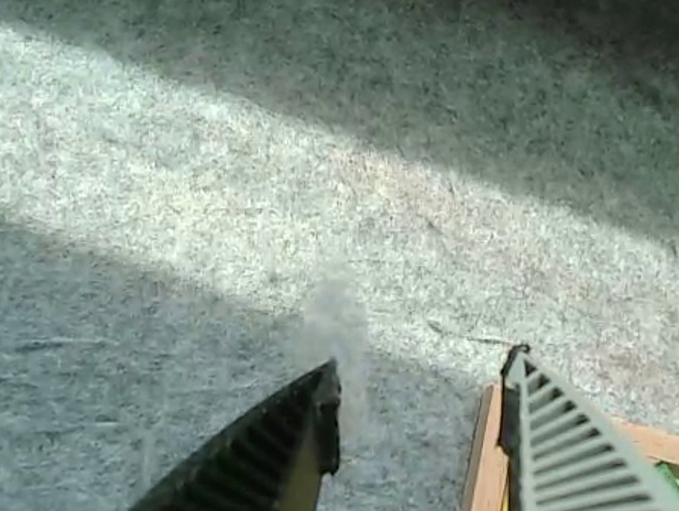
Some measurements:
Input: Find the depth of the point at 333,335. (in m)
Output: 0.225 m.
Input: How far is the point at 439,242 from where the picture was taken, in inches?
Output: Depth: 9.6 in.
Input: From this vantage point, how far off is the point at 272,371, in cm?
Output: Estimated at 21.7 cm.
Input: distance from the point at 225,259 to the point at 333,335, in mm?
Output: roughly 43 mm
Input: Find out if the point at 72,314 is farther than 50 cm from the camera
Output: Nope
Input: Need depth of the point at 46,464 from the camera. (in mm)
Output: About 198 mm.
